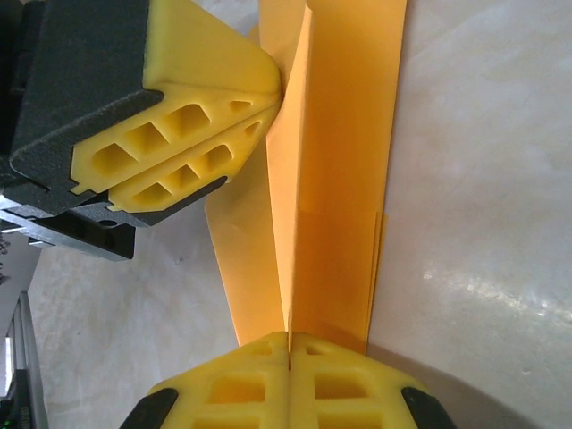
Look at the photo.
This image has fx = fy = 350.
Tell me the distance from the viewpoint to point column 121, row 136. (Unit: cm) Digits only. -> 8.7
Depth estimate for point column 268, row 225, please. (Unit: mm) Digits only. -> 132
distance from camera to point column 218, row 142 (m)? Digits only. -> 0.106
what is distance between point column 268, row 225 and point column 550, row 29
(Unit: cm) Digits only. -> 9.6
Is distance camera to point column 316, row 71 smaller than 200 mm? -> Yep.
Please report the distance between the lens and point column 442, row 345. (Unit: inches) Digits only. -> 3.1
